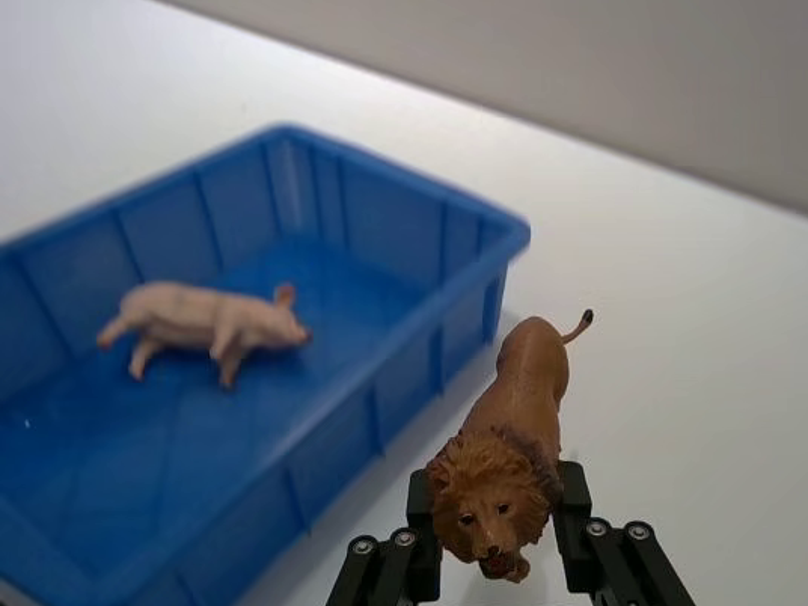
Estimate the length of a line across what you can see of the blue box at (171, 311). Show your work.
Actual size ≈ 18.0 cm
Opposite edges: (72, 216), (349, 484)
Size in pixels = √((349 − 72)² + (484 − 216)²) = 385 px
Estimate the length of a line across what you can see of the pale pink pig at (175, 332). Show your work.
Actual size ≈ 9.7 cm
Opposite edges: (100, 330), (309, 338)
Size in pixels = √((309 − 100)² + (338 − 330)²) = 209 px
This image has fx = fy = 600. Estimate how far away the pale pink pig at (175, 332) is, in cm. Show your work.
Distance from the camera = focal length × actual size ÷ size in pixels = 600 × 9.7 ÷ 209 = 27.8 cm
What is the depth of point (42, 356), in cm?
28.3
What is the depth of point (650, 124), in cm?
50.7
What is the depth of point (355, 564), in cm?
13.8
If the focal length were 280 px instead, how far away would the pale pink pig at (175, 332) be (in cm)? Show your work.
Distance from the camera = focal length × actual size ÷ size in pixels = 280 × 9.7 ÷ 209 = 13.0 cm
